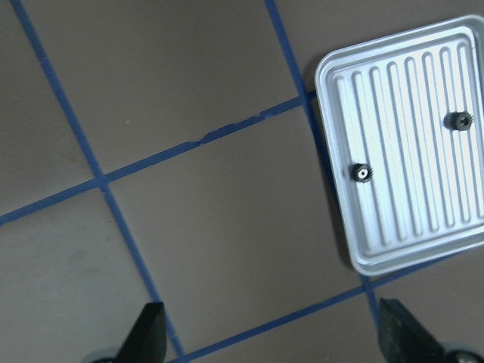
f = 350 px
Relative to the gripper, how far over to the left or right is the shallow silvery ridged metal tray seen at <390, 91>? [centimetres] No need to be exact. Digits only. Count right as positive.
Answer:
+15
How far is it, along the gripper's heading, from the fingertips to the small black toothed gear seen at <361, 172>? [centimetres] No need to be exact. Digits only.
Answer:
24
In the gripper's frame, what's the up/down move from the current aim to the small black toothed gear seen at <361, 172>? [centimetres] No need to be exact. Digits only. Use signs: + is up.
Answer:
+4
